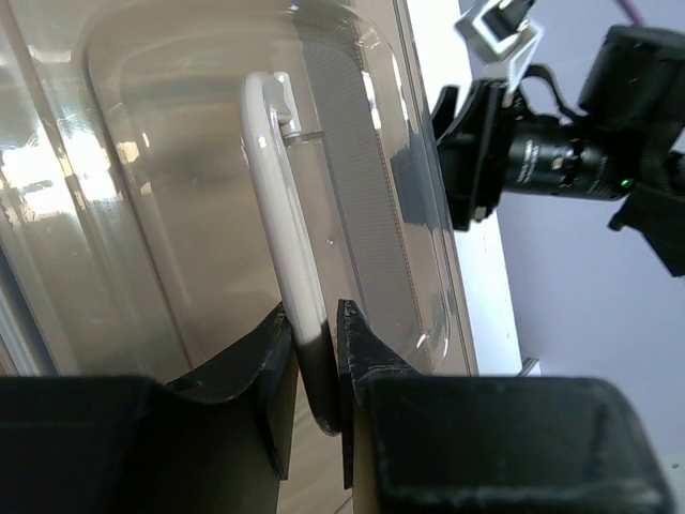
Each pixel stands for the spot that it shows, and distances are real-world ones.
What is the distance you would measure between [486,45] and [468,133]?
0.204 feet

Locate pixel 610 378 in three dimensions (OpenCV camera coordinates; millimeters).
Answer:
(481, 204, 724)

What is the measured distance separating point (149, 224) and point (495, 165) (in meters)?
0.227

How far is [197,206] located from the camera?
9.04 inches

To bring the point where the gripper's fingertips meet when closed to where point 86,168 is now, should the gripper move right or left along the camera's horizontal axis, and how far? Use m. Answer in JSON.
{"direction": "left", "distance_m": 0.108}

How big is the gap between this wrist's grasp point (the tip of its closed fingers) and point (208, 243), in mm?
106

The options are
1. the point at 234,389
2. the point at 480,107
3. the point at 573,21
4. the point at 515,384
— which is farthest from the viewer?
the point at 573,21

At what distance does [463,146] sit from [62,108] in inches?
9.23

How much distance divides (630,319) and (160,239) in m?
0.728

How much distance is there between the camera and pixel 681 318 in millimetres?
617

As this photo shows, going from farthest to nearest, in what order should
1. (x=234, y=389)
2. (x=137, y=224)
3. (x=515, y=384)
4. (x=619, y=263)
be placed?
(x=619, y=263)
(x=137, y=224)
(x=234, y=389)
(x=515, y=384)

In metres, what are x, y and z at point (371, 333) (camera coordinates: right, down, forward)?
(0.010, 0.018, 0.107)

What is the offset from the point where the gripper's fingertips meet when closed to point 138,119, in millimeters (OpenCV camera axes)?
(-94, -89, 62)

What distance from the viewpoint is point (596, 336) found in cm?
71.2

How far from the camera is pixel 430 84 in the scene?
564mm

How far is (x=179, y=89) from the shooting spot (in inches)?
9.01

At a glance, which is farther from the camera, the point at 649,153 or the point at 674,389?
the point at 674,389

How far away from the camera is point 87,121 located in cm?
19.2

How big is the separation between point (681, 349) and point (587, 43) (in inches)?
18.68

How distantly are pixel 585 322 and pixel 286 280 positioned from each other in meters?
0.751

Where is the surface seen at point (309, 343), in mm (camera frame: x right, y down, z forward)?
(-7, 23, 118)

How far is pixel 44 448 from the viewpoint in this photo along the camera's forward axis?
0.101 feet

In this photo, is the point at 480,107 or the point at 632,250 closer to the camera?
the point at 480,107

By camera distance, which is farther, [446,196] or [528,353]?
[528,353]

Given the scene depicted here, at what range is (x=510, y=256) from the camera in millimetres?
761

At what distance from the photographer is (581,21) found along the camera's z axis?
1.874ft

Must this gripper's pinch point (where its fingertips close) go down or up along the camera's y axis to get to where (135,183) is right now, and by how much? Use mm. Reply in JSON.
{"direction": "up", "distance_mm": 55}
